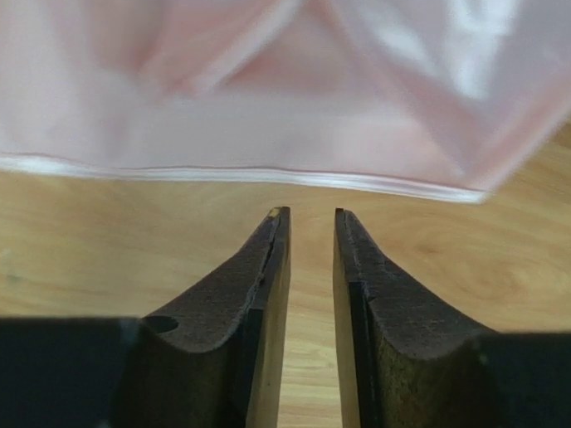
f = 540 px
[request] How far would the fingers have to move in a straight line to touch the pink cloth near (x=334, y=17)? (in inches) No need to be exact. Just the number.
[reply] 5
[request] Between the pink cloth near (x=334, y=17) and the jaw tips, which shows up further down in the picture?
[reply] the jaw tips
